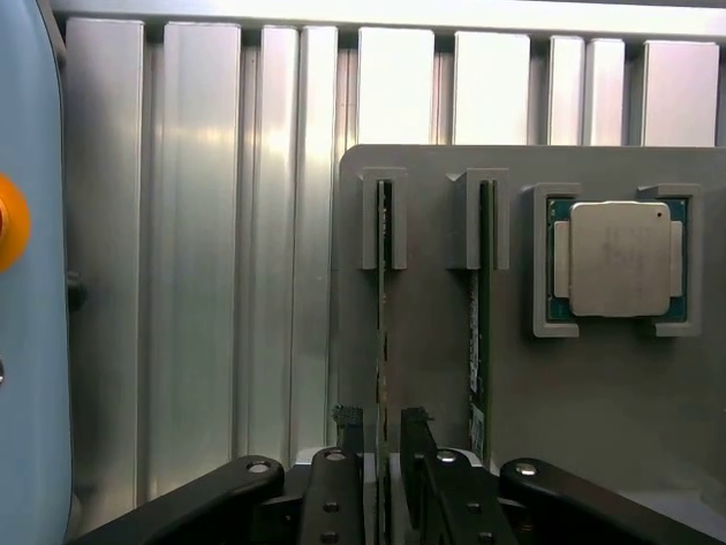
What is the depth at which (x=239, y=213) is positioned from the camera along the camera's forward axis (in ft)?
0.621

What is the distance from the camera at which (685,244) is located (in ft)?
0.563

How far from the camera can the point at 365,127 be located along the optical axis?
0.187m

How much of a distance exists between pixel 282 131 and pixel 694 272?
17.0 cm

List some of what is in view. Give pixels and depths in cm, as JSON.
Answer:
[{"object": "grey holder", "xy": [433, 342], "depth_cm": 18.1}, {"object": "square silver processor", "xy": [618, 260], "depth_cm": 16.8}]

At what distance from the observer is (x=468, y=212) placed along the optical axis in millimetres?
159

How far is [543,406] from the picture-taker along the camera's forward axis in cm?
18.2

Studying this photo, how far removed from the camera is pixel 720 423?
18.4 centimetres

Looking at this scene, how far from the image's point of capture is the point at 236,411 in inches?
7.48

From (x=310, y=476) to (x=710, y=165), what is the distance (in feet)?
0.644

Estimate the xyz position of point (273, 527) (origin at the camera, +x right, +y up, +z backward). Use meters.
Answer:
(-0.018, -0.052, -0.092)

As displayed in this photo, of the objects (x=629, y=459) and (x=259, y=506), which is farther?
(x=629, y=459)

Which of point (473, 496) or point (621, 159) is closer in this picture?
point (473, 496)

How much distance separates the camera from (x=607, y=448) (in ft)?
0.599

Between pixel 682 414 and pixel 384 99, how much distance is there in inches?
7.01

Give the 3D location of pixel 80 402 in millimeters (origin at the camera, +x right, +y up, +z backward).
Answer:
(-118, -54, -187)

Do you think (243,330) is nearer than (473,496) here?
No

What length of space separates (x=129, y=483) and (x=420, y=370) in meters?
0.131
